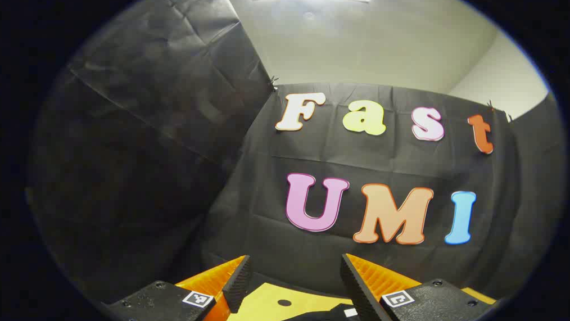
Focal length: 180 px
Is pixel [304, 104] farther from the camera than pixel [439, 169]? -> Yes
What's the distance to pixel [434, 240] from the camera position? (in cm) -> 46.7
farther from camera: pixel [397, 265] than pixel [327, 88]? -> No
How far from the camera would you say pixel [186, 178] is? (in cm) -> 65.2
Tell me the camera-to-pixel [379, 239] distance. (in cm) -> 56.6
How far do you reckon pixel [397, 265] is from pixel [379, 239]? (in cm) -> 16.3
